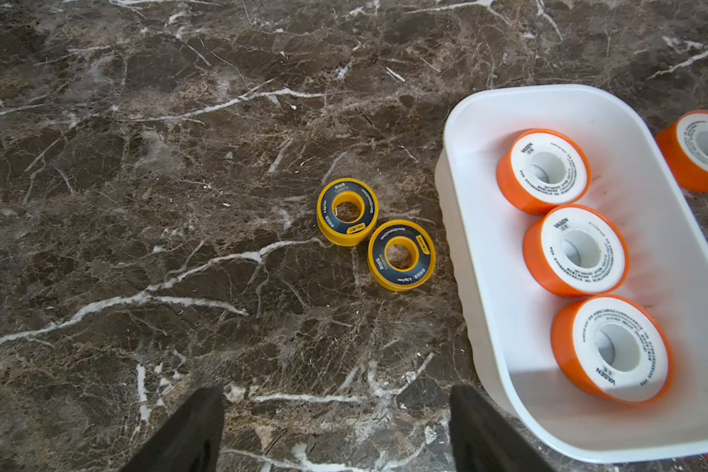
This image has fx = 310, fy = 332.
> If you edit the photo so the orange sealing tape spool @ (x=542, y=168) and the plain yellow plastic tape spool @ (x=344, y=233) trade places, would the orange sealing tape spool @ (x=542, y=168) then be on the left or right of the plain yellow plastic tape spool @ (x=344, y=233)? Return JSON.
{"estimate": "left"}
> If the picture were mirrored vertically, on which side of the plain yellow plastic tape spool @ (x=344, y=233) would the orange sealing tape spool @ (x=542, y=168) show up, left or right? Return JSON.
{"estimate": "right"}
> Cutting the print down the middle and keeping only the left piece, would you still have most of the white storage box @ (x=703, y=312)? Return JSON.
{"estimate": "no"}
